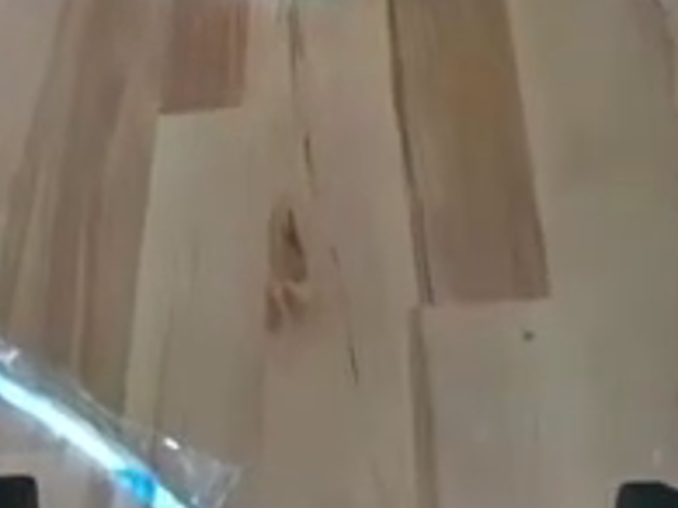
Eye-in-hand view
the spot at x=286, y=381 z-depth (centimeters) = 34.7
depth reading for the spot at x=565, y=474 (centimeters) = 31.5
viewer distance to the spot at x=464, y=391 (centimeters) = 33.7
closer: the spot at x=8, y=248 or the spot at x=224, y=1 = spot at x=8, y=248
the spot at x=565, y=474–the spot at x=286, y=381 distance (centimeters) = 8.7
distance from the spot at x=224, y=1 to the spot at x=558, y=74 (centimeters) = 14.3
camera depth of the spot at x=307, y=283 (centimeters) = 37.1
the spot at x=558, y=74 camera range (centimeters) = 41.9
